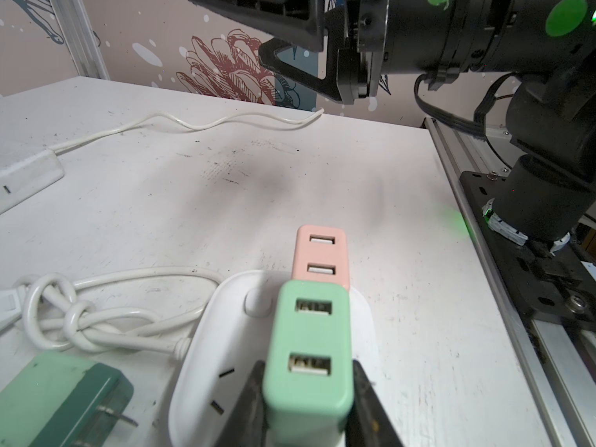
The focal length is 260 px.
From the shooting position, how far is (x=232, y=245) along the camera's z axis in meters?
0.23

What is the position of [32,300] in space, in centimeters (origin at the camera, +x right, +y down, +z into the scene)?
(-15.4, 4.2, 15.8)

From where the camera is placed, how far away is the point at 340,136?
0.41 metres

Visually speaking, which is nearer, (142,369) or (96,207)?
(142,369)

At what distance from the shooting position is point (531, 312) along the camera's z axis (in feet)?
0.62

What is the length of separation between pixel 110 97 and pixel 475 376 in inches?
24.51

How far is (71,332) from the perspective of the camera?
0.15 meters

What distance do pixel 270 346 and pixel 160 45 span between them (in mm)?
654

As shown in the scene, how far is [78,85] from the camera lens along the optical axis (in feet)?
1.68

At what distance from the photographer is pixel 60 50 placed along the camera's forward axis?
552 mm

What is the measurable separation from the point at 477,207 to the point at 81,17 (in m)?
0.79

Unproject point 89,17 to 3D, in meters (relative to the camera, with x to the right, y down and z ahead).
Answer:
(-0.425, -0.395, 0.548)

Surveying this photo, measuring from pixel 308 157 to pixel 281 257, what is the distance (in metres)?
0.18

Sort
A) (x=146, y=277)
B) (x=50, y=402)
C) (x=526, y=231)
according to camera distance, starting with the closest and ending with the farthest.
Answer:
(x=50, y=402) → (x=146, y=277) → (x=526, y=231)

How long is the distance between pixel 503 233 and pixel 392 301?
0.447 feet

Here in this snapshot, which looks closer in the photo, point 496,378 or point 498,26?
point 498,26

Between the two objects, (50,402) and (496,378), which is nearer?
(50,402)

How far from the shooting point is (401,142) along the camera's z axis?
412 millimetres

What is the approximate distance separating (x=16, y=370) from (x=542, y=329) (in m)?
0.34

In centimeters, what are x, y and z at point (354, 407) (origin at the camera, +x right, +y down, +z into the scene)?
(1.5, 4.5, 6.9)

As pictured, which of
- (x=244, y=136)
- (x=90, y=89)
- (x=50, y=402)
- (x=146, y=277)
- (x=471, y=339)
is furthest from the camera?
(x=90, y=89)

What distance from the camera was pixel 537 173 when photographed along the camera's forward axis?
212 millimetres

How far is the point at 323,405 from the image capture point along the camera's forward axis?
0.226ft
